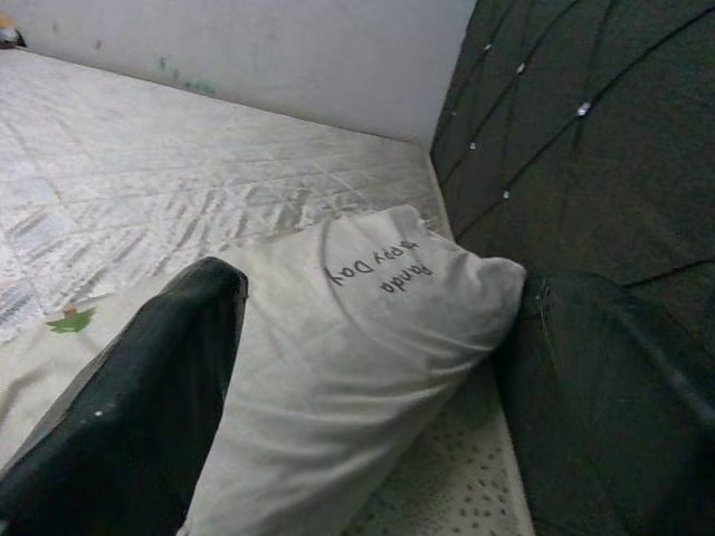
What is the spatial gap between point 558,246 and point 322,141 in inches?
33.34

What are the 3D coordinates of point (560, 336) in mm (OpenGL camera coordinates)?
(42, -15, -95)

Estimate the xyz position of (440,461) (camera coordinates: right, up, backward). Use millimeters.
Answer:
(94, -223, -509)

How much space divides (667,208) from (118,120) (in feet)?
3.687

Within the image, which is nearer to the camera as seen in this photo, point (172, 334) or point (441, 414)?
point (172, 334)

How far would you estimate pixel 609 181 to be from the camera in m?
0.476

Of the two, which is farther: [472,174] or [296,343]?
[472,174]

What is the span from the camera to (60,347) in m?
0.383

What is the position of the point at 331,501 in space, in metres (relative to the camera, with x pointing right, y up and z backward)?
(-0.020, -0.182, -0.345)

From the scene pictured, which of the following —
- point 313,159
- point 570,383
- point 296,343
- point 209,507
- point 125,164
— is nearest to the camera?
point 570,383

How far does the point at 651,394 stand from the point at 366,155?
121.8cm

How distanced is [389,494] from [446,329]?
17.8 cm

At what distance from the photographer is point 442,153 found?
1.208 meters

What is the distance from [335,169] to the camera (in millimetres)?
1126

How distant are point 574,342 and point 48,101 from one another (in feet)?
4.324

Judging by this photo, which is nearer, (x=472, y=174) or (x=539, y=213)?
(x=539, y=213)

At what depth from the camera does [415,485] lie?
479mm

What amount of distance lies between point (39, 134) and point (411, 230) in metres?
0.826

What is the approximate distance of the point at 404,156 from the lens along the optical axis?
1.293 metres

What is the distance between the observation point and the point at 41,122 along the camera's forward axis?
986 millimetres

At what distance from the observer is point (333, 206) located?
972mm

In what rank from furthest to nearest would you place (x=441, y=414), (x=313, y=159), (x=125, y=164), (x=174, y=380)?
(x=313, y=159) > (x=125, y=164) > (x=441, y=414) > (x=174, y=380)

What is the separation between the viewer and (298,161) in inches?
43.89
